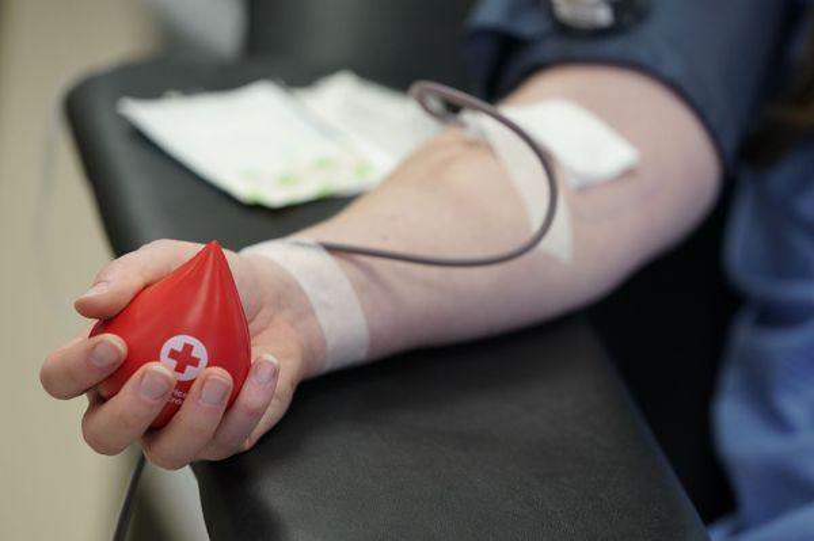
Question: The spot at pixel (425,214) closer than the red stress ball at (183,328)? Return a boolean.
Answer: False

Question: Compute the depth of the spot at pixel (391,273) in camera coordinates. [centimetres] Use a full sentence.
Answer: The photo places the spot at pixel (391,273) at a depth of 70.3 cm.

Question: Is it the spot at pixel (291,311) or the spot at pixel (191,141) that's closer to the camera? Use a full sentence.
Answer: Measured from the camera, the closer of the spot at pixel (291,311) and the spot at pixel (191,141) is the spot at pixel (291,311).

